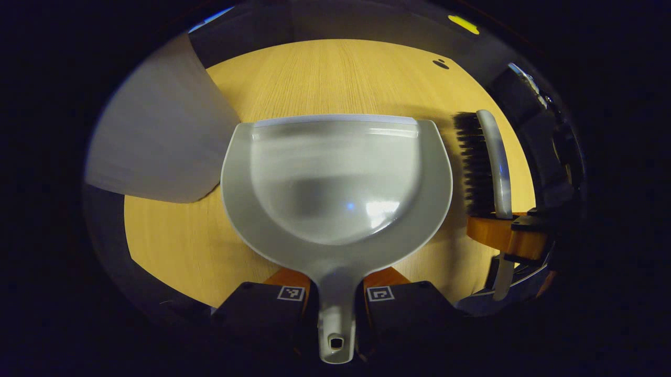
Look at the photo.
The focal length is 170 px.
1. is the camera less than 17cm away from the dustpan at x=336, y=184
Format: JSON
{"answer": true}
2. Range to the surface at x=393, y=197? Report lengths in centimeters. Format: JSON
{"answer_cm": 13.5}
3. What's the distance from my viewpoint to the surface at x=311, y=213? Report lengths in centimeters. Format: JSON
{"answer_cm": 13.5}
